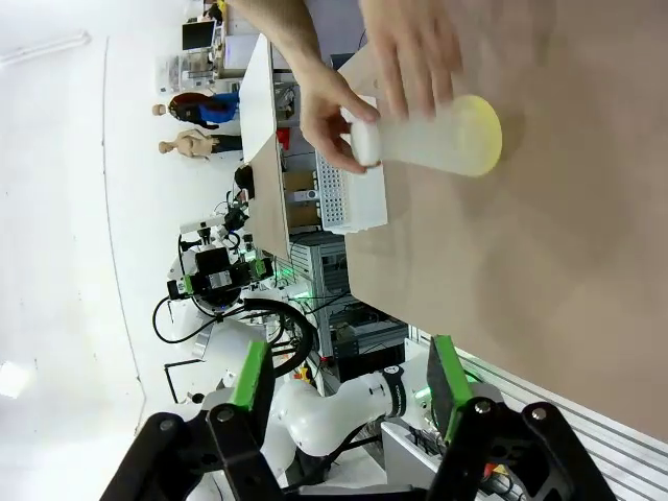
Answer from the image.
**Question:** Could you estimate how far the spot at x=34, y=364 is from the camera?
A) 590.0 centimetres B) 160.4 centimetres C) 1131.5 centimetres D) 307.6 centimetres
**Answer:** D

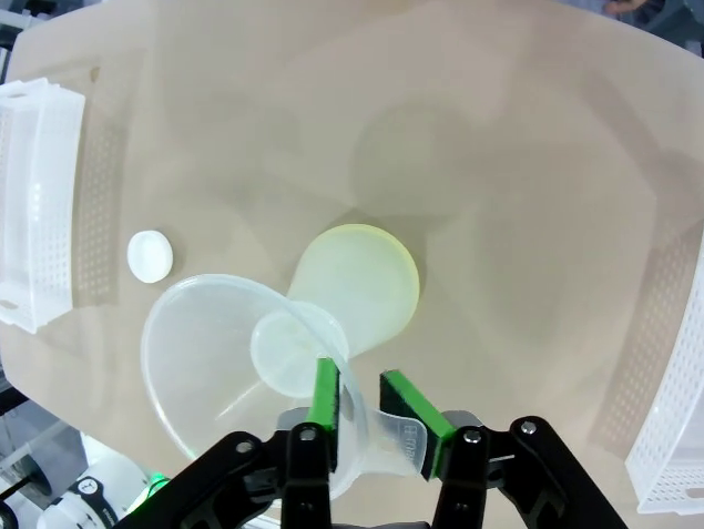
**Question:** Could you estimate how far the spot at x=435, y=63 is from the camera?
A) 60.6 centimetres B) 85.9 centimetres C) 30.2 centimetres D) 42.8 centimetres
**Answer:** C

